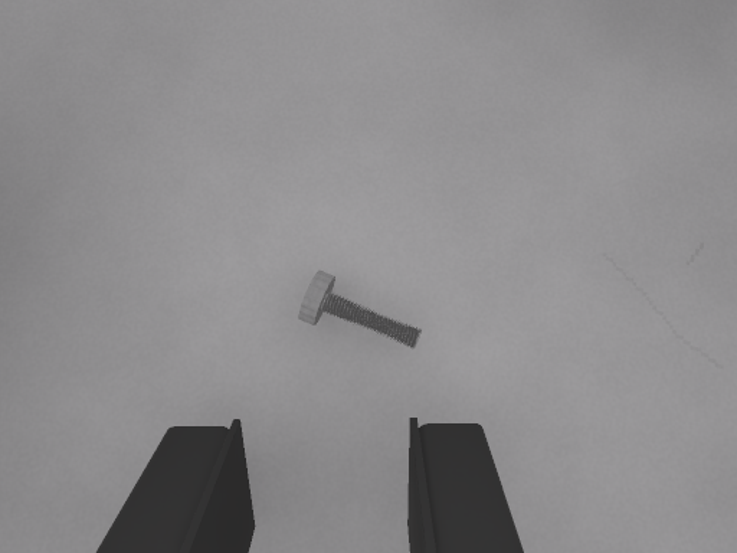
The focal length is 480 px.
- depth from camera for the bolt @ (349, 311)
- 8.5 centimetres
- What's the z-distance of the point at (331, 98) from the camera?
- 9.8 centimetres
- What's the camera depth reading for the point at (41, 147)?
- 9.6 centimetres
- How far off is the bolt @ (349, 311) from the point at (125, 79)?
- 6.7 centimetres
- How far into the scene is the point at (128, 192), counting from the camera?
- 9.4 centimetres
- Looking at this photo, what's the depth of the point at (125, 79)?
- 9.8 centimetres
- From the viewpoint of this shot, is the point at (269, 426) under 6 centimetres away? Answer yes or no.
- No
